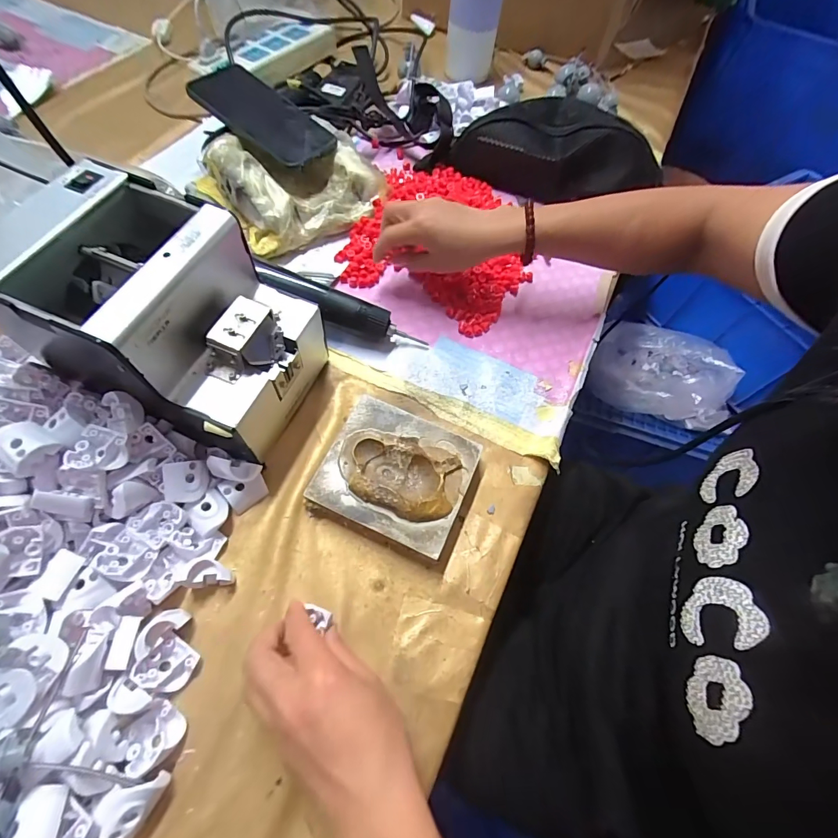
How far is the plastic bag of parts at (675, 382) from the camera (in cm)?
88.3
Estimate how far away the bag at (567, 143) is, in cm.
53.9
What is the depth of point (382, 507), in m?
0.328
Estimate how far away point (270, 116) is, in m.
0.493
